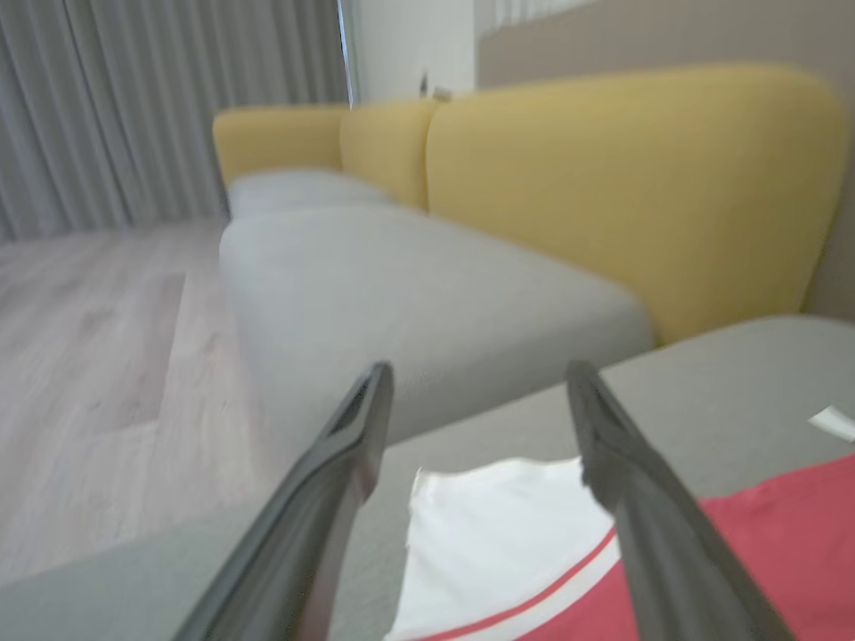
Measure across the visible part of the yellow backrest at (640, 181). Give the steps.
True size ≈ 46.4 cm
Edges: (629, 73), (656, 330)
Size in pixels = √((656 − 629)² + (330 − 73)²) = 258 px
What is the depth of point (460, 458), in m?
0.328
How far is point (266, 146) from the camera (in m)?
2.359
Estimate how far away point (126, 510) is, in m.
0.742
